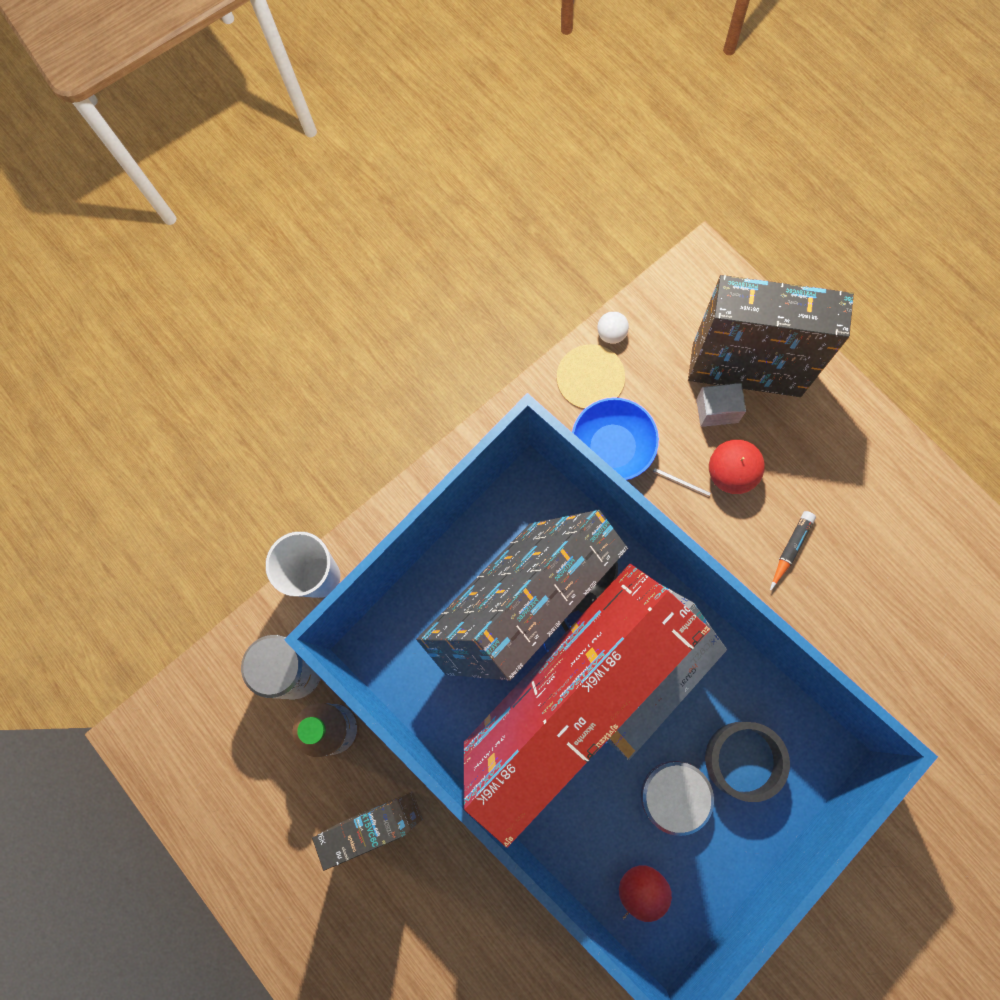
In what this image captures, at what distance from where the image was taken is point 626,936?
1112 mm

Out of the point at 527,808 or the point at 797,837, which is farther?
the point at 797,837

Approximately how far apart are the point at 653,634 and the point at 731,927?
450 millimetres

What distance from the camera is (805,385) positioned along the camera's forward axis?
1.213m

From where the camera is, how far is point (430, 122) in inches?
84.00

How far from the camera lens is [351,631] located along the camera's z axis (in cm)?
121.1

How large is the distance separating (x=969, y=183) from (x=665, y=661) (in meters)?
1.694

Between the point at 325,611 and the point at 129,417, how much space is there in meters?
1.167

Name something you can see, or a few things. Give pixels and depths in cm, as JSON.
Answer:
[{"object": "ball", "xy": [613, 327], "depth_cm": 124.8}, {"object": "can", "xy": [677, 798], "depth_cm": 111.2}]

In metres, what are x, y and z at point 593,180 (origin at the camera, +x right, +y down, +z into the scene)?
(0.210, -0.718, 2.080)

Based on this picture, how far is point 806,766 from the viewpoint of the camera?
1146mm

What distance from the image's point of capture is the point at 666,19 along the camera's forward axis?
7.105ft

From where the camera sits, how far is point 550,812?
1.148 m

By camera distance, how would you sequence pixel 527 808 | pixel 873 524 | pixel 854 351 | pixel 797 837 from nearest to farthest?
pixel 527 808, pixel 797 837, pixel 873 524, pixel 854 351

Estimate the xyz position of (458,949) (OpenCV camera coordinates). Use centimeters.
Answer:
(-5.0, 54.4, 112.0)

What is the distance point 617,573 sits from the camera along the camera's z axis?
1193mm

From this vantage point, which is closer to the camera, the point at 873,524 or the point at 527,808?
the point at 527,808

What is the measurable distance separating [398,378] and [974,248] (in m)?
1.275
